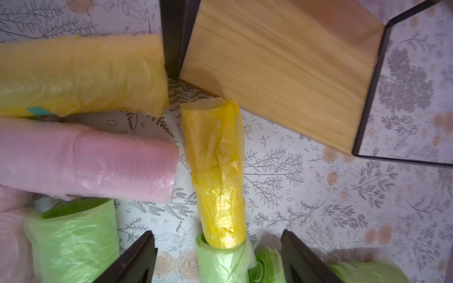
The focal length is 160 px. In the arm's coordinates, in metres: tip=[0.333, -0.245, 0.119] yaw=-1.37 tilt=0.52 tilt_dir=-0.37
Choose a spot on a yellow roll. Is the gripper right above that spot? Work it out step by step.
Yellow roll: at (213, 127)
Going straight down, the gripper lands at: (202, 200)
Gap right in the image ~ 0.007 m
Gap up in the image ~ 0.064 m
Image right, in the arm's axes = (cos(yaw), sin(yaw)) = (cos(-1.37), sin(-1.37)) = (0.199, -0.980)
Image up, in the arm's axes = (-sin(yaw), cos(yaw)) = (0.980, 0.199)
Move = gap right * image right + gap up * image up = 0.007 * (0.199, -0.980) + 0.064 * (0.980, 0.199) = (0.064, 0.006) m
Target = tip + move = (0.333, -0.245) + (0.064, 0.006) = (0.397, -0.239) m
Length of the move = sqrt(0.064**2 + 0.006**2) = 0.064 m
Lined up (within 0.02 m)? 0.064 >= 0.02, so no
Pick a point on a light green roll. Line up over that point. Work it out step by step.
Light green roll: at (268, 272)
Going straight down, the gripper lands at: (202, 200)
Gap right in the image ~ 0.078 m
Gap up in the image ~ -0.090 m
Image right, in the arm's axes = (cos(yaw), sin(yaw)) = (cos(-1.37), sin(-1.37)) = (0.199, -0.980)
Image up, in the arm's axes = (-sin(yaw), cos(yaw)) = (0.980, 0.199)
Move = gap right * image right + gap up * image up = 0.078 * (0.199, -0.980) + (-0.090) * (0.980, 0.199) = (-0.073, -0.094) m
Target = tip + move = (0.333, -0.245) + (-0.073, -0.094) = (0.260, -0.339) m
Length of the move = sqrt((-0.073)**2 + (-0.094)**2) = 0.119 m
Lined up already (within 0.02 m)? 0.119 >= 0.02, so no
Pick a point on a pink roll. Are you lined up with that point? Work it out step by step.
Pink roll: at (62, 160)
Going straight down, the gripper lands at: (202, 200)
Gap right in the image ~ -0.107 m
Gap up in the image ~ 0.039 m
Image right, in the arm's axes = (cos(yaw), sin(yaw)) = (cos(-1.37), sin(-1.37)) = (0.199, -0.980)
Image up, in the arm's axes = (-sin(yaw), cos(yaw)) = (0.980, 0.199)
Move = gap right * image right + gap up * image up = -0.107 * (0.199, -0.980) + 0.039 * (0.980, 0.199) = (0.017, 0.113) m
Target = tip + move = (0.333, -0.245) + (0.017, 0.113) = (0.350, -0.132) m
Length of the move = sqrt(0.017**2 + 0.113**2) = 0.114 m
Lined up (within 0.02 m)? 0.114 >= 0.02, so no
